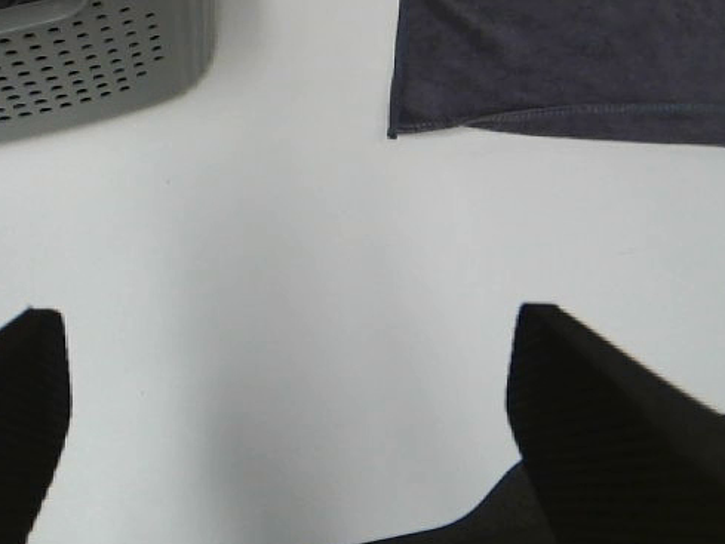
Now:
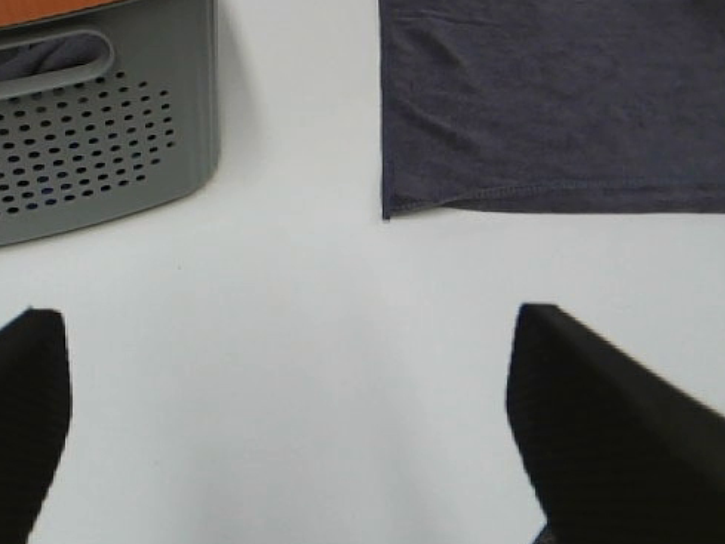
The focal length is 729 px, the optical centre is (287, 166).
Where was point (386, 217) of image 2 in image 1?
[392, 135]
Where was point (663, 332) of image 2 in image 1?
[658, 285]
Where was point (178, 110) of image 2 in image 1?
[167, 28]
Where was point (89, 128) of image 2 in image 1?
[63, 53]
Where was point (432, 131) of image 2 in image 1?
[455, 24]
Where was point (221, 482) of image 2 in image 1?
[204, 417]
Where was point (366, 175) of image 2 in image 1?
[376, 78]
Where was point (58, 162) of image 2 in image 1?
[29, 81]
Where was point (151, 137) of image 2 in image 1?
[136, 54]
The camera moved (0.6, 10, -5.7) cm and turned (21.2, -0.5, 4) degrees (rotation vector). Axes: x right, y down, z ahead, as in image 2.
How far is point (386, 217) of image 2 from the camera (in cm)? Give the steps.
In image 1: (392, 135)
Lens distortion: small
Corrected for the turn = (392, 135) rotated by (-21.2, 0.5, -4) degrees = (412, 405)
Parallax in y = 405 - 217 = 188 px
Pixels from centre = 405 - 166 = 239 px
Depth = (focal length * move down - pixels from centre * move ahead) / parallax = (729 * 10 - 239 * (-5.7)) / 188 = (7290 - (-1362.3)) / 188 = 8652.3 / 188 = 46.0 cm
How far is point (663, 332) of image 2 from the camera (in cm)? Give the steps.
In image 1: (658, 285)
Lens distortion: small
Corrected for the turn = (658, 285) rotated by (-21.2, 0.5, -4) degrees = (737, 563)
Parallax in y = 563 - 332 = 231 px
Pixels from centre = 563 - 166 = 397 px
Depth = (focal length * move down - pixels from centre * move ahead) / parallax = (729 * 10 - 397 * (-5.7)) / 231 = (7290 - (-2262.9)) / 231 = 9552.9 / 231 = 41.4 cm
